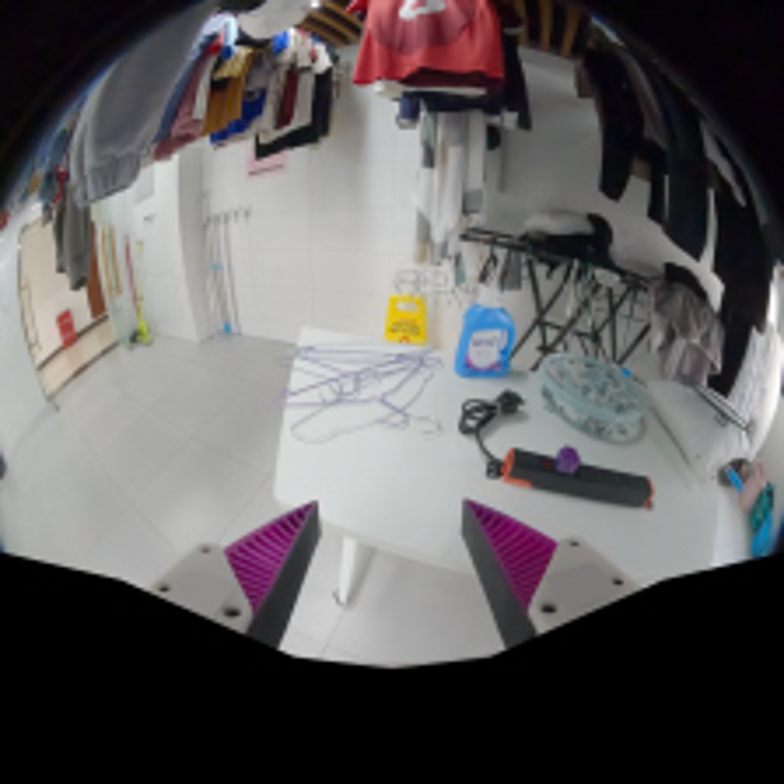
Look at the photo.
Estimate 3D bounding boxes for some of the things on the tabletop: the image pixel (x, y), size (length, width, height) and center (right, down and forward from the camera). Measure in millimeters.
1. black power strip: [519, 467], [435, 191, 44], [301, 137, 485] mm

